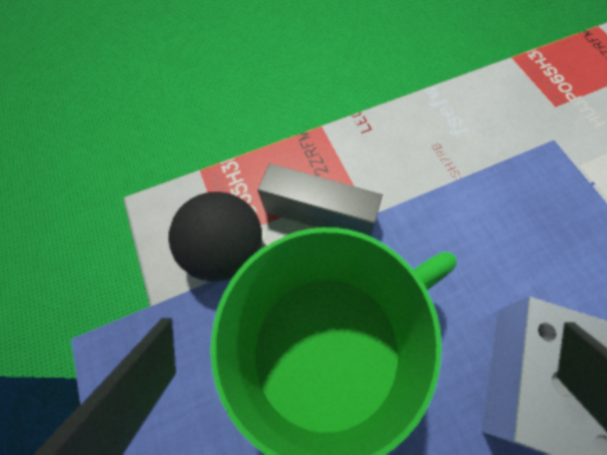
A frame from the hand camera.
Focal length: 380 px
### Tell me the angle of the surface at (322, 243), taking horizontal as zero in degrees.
89

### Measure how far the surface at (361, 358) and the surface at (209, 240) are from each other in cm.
11.6

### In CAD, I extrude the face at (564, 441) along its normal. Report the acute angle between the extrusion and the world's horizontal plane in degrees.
90

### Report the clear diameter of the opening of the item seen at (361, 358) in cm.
9.1

